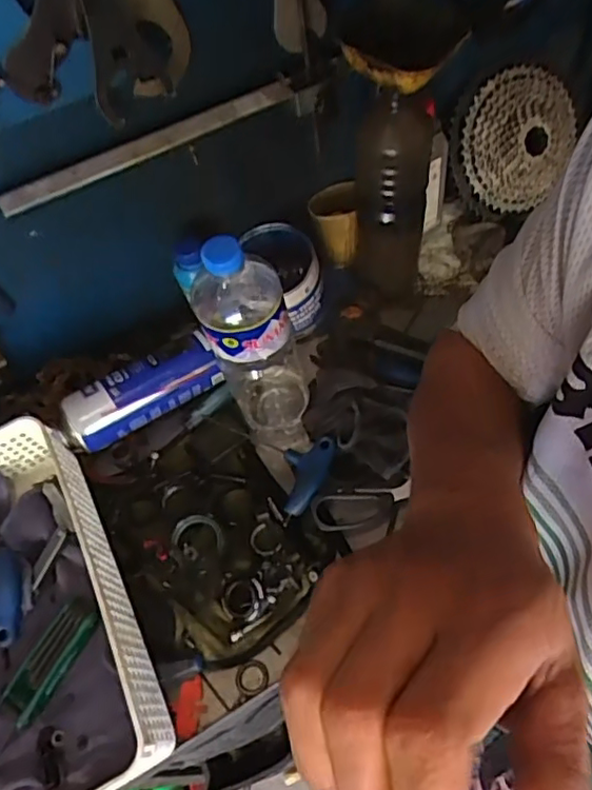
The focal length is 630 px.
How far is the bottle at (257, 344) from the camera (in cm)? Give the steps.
Edges: (223, 235), (279, 452)
True size ≈ 21.6 cm
Size in the image = √((279 - 223)² + (452 - 235)²) = 224 px
Depth = focal length · true size / size in the image = 630 · 21.6 / 224 = 60.8 cm
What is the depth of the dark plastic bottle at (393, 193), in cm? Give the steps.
Edges: (404, 95), (382, 296)
True size ≈ 21.9 cm
Size in the image = √((404 - 382)² + (296 - 95)²) = 202 px
Depth = focal length · true size / size in the image = 630 · 21.9 / 202 = 68.3 cm
